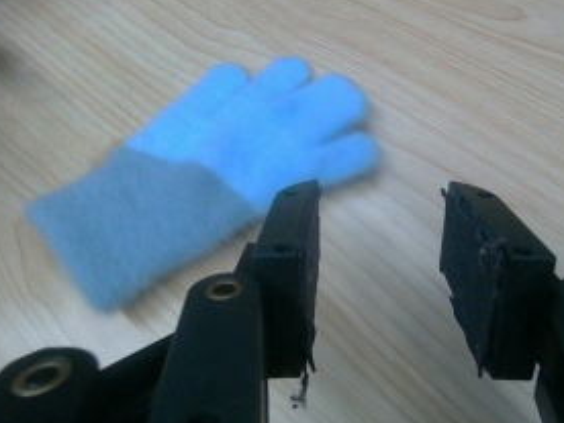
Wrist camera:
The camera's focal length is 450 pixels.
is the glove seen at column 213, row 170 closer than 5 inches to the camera nope
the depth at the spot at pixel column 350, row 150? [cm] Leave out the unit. 16.9
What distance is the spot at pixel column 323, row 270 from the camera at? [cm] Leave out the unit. 16.2
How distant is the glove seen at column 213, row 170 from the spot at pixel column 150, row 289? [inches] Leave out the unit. 1.9
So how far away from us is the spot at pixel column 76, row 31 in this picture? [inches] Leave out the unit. 9.5
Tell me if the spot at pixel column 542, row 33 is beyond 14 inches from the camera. nope
